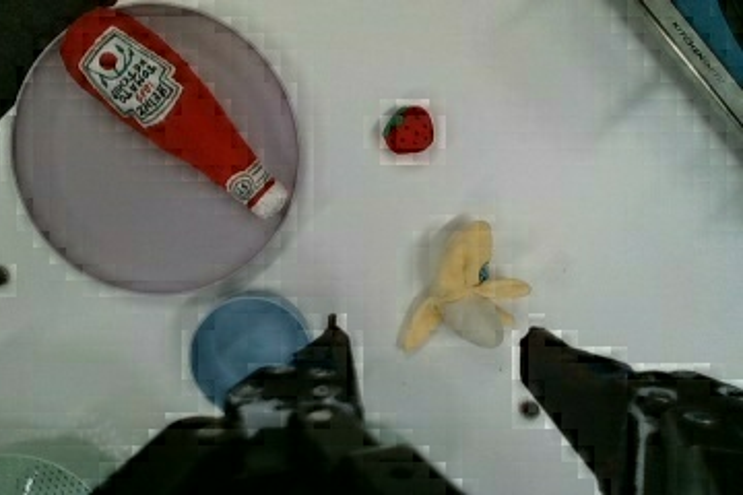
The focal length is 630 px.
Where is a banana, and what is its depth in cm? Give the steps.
Location: (465, 287)
Opposite edges: (431, 279), (513, 323)
Size in the image = √((513 − 431)² + (323 − 279)²) = 93 px
True size ≈ 8.3 cm
Depth = focal length × true size / size in the image = 630 × 8.3 / 93 = 56.2 cm
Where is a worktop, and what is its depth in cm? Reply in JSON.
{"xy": [591, 186], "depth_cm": 57.8}
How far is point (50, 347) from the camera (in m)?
0.567
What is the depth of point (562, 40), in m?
0.583
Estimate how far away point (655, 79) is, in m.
0.585
